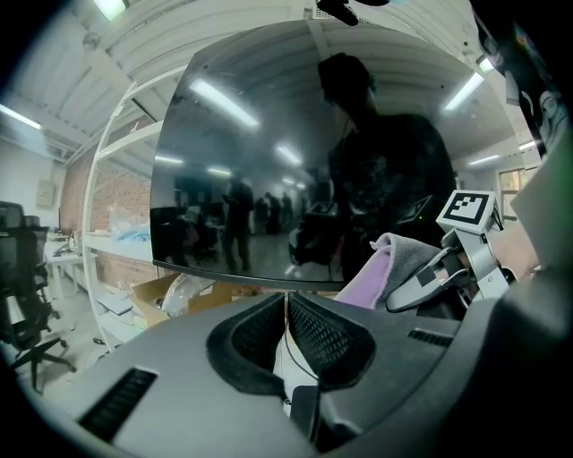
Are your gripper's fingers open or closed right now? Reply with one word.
Closed
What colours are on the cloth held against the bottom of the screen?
Grey and light purple
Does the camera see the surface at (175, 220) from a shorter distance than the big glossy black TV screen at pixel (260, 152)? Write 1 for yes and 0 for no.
0
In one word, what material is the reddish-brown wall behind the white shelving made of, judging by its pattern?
Brick
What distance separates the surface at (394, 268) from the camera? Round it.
13 cm
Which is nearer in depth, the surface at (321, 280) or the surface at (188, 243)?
the surface at (321, 280)
